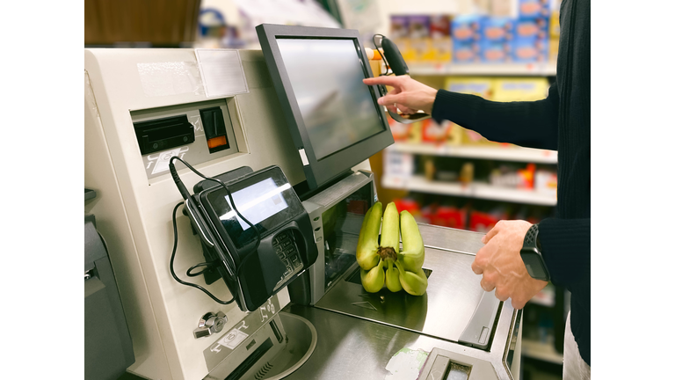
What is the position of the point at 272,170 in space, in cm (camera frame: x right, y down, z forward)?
(-13, -4, 89)

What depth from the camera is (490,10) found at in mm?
2457

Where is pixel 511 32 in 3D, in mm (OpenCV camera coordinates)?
(903, -820, 2354)

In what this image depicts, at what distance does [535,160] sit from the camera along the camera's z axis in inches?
96.7

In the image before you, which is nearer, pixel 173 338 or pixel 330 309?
pixel 173 338

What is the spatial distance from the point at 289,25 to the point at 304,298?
615 mm

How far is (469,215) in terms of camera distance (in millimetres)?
2748

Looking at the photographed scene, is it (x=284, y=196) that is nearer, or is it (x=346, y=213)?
(x=284, y=196)

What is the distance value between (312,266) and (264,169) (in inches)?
10.6

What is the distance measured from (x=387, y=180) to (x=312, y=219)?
1973 millimetres

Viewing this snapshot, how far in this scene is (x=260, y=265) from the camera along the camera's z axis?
778 millimetres

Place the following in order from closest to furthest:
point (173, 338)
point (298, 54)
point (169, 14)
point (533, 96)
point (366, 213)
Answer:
point (169, 14) → point (173, 338) → point (298, 54) → point (366, 213) → point (533, 96)

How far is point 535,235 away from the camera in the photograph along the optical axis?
804mm

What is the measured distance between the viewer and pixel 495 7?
241 centimetres

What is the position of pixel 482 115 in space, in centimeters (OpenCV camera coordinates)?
(40, -20, 125)

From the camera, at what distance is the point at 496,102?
126cm

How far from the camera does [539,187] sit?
8.30 ft

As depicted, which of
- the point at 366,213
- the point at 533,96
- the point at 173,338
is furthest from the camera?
the point at 533,96

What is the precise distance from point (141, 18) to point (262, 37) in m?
0.44

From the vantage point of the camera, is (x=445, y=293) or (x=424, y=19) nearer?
(x=445, y=293)

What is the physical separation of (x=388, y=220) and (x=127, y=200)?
62 cm

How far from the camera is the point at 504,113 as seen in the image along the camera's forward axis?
4.09 ft

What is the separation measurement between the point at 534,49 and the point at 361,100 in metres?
1.52
